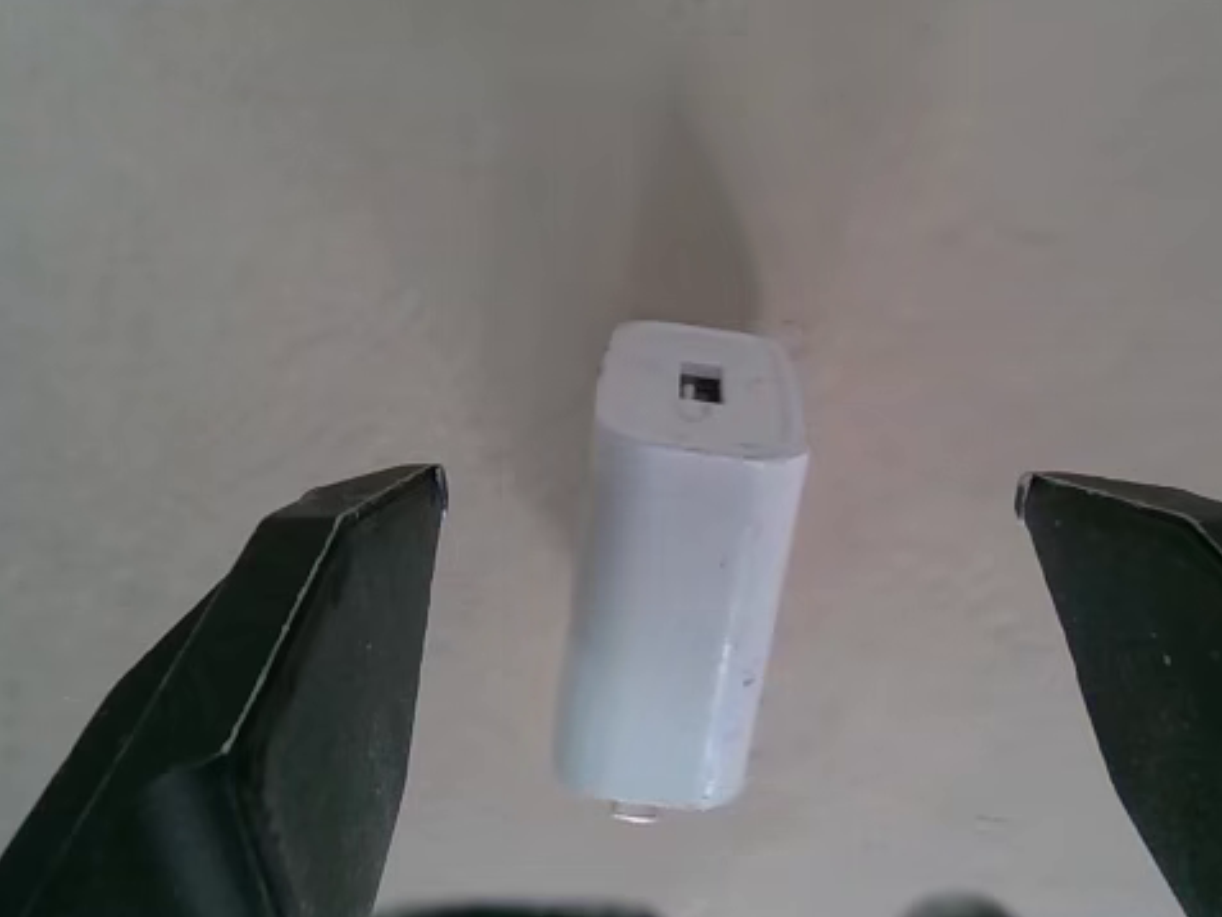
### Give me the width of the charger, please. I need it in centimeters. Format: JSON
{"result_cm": 2.3}

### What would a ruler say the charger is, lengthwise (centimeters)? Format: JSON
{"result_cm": 5.8}

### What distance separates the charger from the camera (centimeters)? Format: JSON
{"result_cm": 10.9}

